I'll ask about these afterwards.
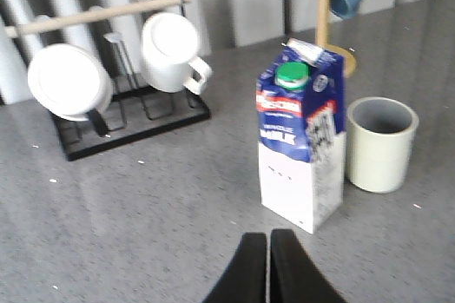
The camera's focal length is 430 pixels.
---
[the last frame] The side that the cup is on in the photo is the right.
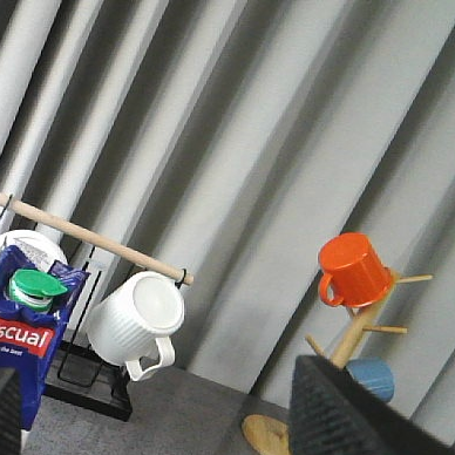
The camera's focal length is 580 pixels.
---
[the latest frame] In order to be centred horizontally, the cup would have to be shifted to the right.
